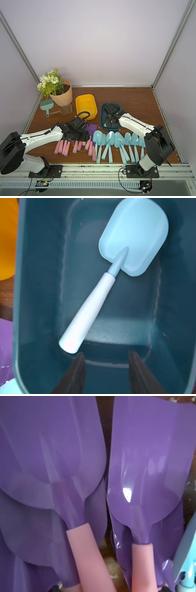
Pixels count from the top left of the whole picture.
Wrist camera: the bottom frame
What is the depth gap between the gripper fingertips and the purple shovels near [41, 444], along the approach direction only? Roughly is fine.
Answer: For the fingertips to be even with the purple shovels near [41, 444], the arm must advance 4 cm.
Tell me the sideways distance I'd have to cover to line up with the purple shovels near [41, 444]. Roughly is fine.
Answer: The arm's lateral step to align the jaws with the purple shovels near [41, 444] is 4 cm left.
